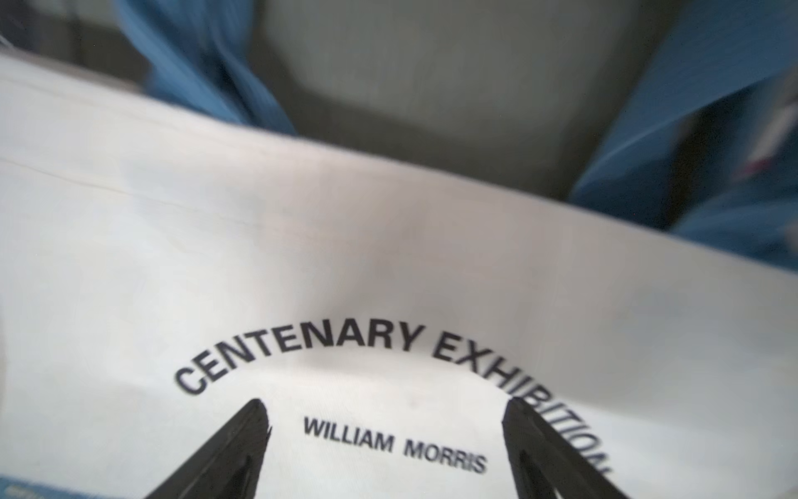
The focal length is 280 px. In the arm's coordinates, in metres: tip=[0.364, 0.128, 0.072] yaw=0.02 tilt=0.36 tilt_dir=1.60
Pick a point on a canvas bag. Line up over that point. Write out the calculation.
Canvas bag: at (195, 240)
Where the gripper would land: (389, 394)
Gap right in the picture ≈ -0.065 m
Gap up in the picture ≈ 0.054 m
Picture right, in the arm's axes = (cos(yaw), sin(yaw)) = (cos(0.02), sin(0.02)) = (1.000, 0.020)
Picture up, in the arm's axes = (-sin(yaw), cos(yaw)) = (-0.020, 1.000)
Move = gap right × picture right + gap up × picture up = -0.065 × (1.000, 0.020) + 0.054 × (-0.020, 1.000) = (-0.066, 0.053) m
Goal = tip + move = (0.364, 0.128) + (-0.066, 0.053) = (0.298, 0.181) m
Length of the move = √((-0.066)² + 0.053²) = 0.085 m
Lined up to begin with (within 0.02 m)? 0.085 ≥ 0.02, so no
